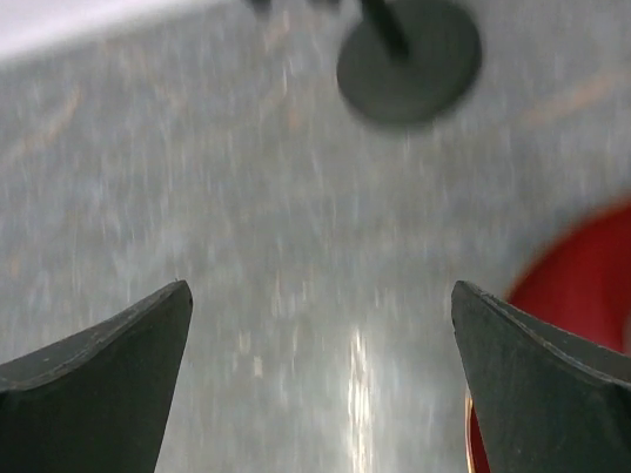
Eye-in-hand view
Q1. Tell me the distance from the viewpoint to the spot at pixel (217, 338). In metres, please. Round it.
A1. 0.40

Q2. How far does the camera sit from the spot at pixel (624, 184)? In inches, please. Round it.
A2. 11

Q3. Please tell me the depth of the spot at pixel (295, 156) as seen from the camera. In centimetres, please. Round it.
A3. 39

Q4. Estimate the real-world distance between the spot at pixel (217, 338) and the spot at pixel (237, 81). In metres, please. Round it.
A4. 0.24

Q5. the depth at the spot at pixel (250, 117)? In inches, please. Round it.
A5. 16

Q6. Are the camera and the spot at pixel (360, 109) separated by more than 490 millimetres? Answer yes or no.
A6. No

